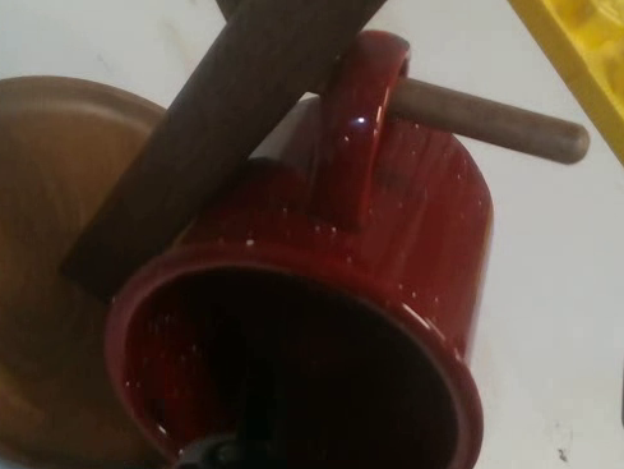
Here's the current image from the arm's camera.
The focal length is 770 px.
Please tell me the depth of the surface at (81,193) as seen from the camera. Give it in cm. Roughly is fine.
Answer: 27 cm
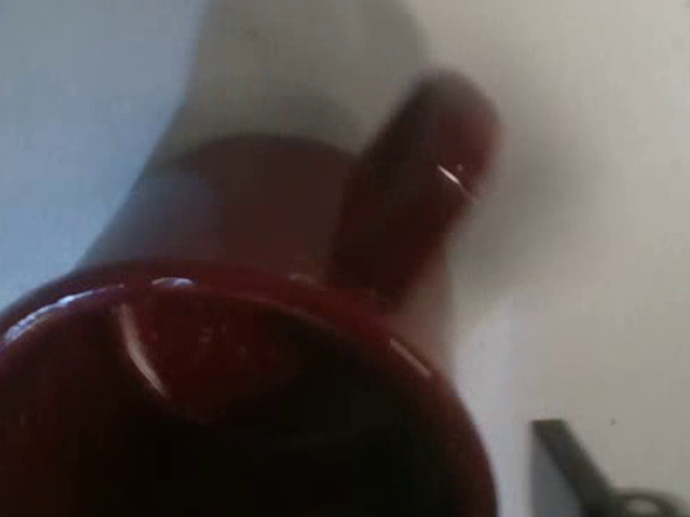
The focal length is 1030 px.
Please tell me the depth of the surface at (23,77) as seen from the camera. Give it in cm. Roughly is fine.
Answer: 23 cm
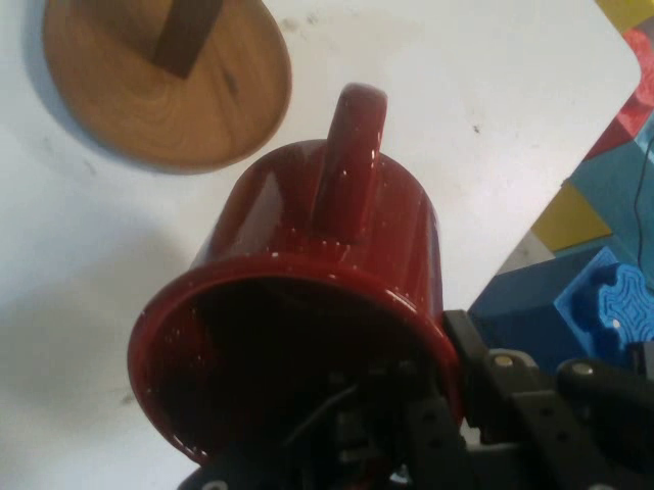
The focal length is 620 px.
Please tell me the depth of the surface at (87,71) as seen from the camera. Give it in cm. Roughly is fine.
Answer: 36 cm
